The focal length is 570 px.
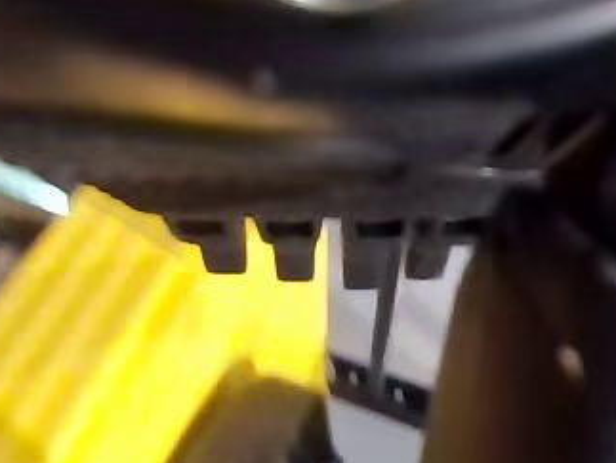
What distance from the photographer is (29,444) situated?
14.3 centimetres

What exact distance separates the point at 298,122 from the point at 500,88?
0.69 inches

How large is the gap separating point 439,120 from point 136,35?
0.086 ft

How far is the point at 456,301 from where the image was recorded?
69 millimetres

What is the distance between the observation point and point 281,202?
0.237 feet

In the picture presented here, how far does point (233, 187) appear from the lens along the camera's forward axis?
0.068 m

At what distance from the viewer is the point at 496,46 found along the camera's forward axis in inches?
1.88

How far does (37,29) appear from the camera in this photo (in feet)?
0.161

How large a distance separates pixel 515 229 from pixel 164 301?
5.16 inches

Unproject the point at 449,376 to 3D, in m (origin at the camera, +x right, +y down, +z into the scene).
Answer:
(0.017, 0.018, 0.067)

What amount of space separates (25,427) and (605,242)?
0.146 meters

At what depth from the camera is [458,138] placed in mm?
55

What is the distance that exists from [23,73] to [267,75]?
0.020 m

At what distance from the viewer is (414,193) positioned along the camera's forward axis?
0.215 ft

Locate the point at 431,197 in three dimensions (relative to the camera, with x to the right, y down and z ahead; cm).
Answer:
(1.4, -0.4, 6.6)

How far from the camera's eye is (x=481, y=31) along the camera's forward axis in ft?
0.155

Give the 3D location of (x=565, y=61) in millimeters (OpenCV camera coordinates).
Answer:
(21, -13, 49)
